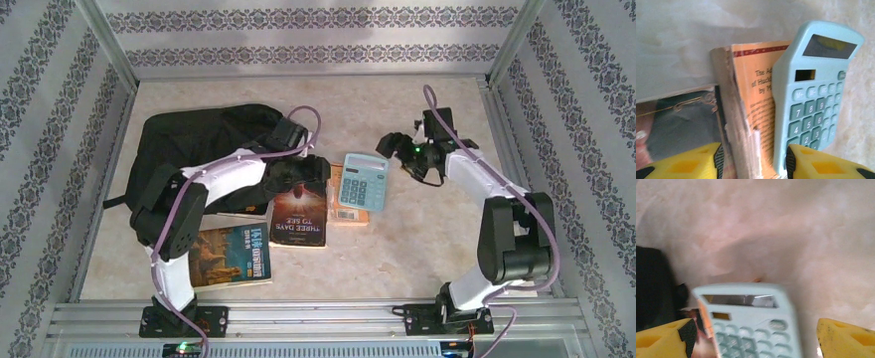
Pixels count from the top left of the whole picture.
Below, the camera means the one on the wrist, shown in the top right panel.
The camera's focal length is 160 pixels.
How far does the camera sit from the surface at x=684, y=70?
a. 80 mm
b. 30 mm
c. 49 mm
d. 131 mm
d
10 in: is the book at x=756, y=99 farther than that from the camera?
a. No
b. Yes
a
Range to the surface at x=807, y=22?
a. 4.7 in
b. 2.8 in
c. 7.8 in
a
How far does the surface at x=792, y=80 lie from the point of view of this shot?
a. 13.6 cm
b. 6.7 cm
a
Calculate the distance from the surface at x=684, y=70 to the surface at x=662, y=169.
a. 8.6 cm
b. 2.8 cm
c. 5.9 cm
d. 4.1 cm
a
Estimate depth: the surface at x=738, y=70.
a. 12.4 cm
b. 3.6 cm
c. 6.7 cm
a
